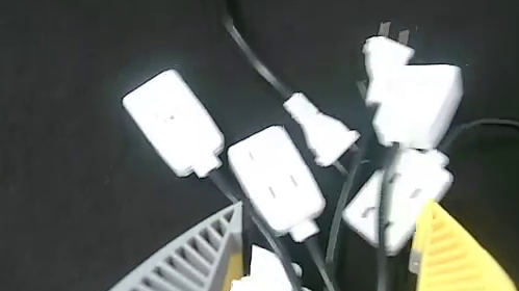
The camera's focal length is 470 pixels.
To grasp the outlet socket, the gripper must open about 0.032 meters.
The span of the outlet socket along its longest direction is 0.056 meters.
The loose plug has a depth from the camera of 0.238 meters.
Judging by eye, the outlet socket is 0.222 meters from the camera.
